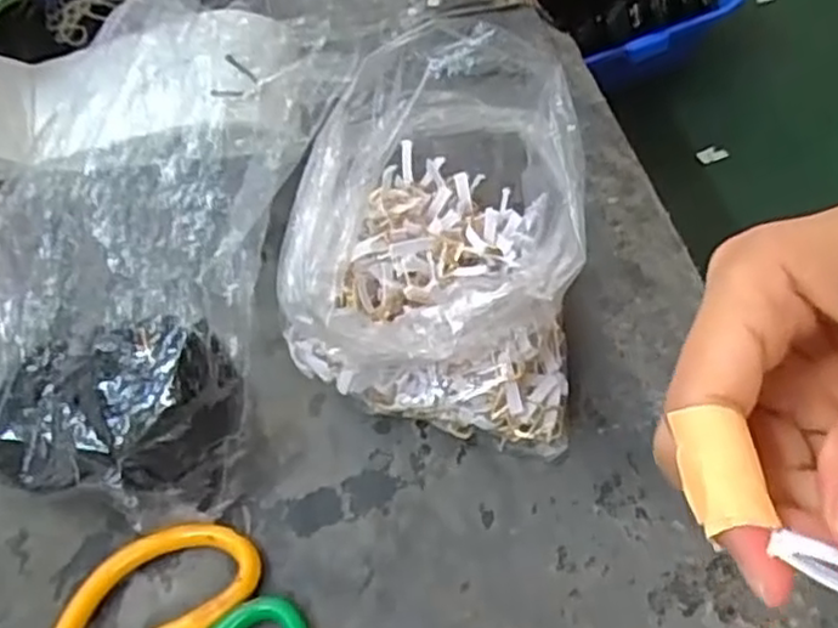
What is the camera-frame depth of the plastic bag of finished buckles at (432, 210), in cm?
36.3
